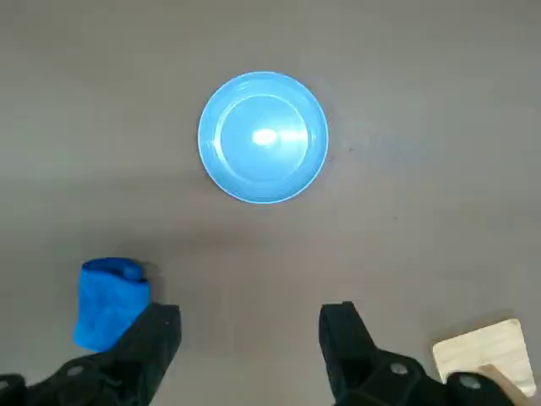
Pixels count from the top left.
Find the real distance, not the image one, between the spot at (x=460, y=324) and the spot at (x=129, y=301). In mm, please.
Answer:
569
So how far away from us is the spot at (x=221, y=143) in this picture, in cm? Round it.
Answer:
51
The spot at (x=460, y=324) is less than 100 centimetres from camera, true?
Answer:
yep
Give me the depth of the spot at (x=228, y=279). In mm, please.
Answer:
553
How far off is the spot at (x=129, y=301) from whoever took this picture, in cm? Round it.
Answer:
52
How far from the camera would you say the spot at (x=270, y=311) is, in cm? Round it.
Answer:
56
